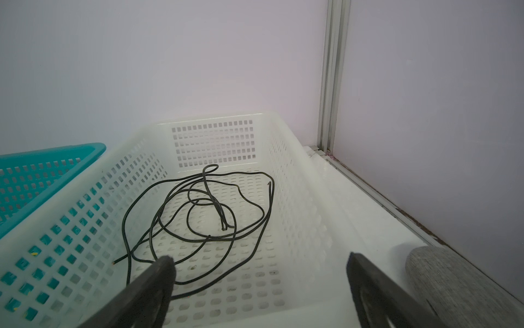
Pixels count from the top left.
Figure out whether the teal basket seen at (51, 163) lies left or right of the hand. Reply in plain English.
To grasp the teal basket seen at (51, 163), the jaws have to slide left.
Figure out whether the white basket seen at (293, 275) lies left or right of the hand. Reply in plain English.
To grasp the white basket seen at (293, 275), the jaws have to slide right.
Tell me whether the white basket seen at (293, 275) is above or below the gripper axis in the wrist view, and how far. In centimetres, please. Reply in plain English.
In the gripper frame, the vertical correction needed to align with the white basket seen at (293, 275) is 10.3 centimetres down.
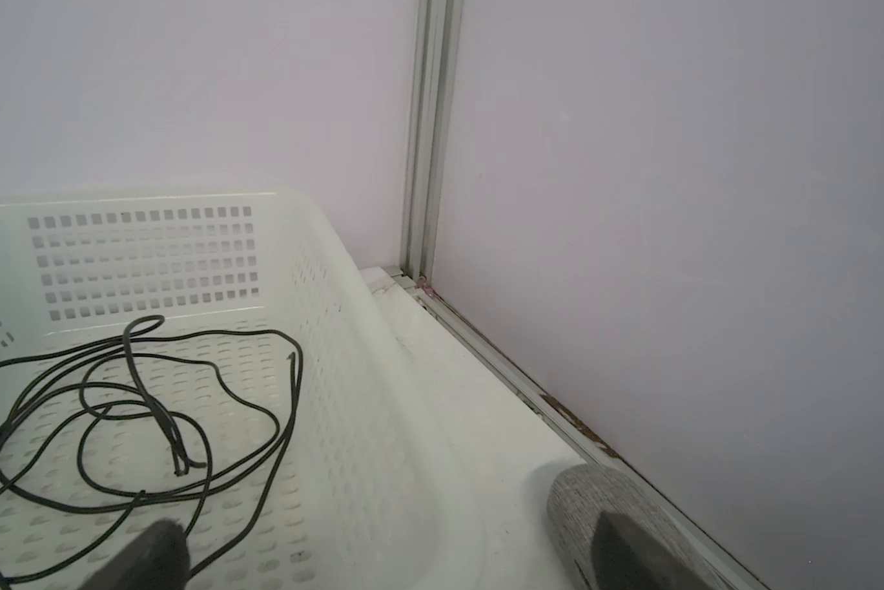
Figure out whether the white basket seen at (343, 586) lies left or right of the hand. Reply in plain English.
To grasp the white basket, the jaws have to slide left.
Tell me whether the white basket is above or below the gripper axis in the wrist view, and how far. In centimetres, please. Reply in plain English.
In the gripper frame, the vertical correction needed to align with the white basket is 12.5 centimetres down.
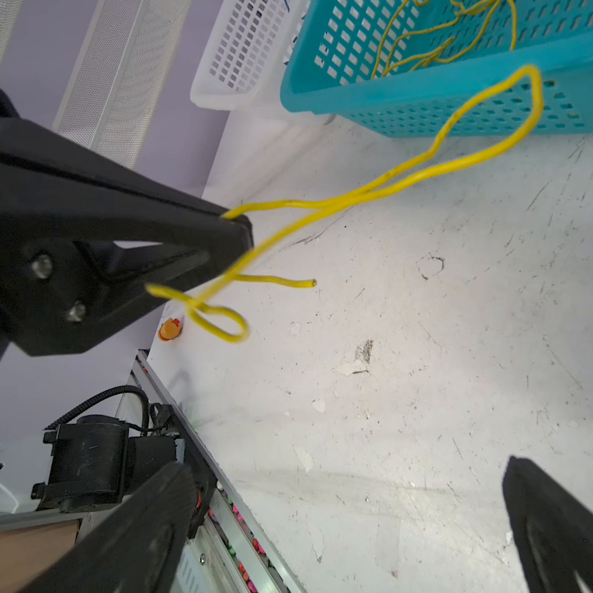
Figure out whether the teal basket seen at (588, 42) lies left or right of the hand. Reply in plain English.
To grasp the teal basket, the jaws have to slide right.
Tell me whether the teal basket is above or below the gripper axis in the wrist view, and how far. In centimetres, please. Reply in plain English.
In the gripper frame, the vertical correction needed to align with the teal basket is 10.7 centimetres up.
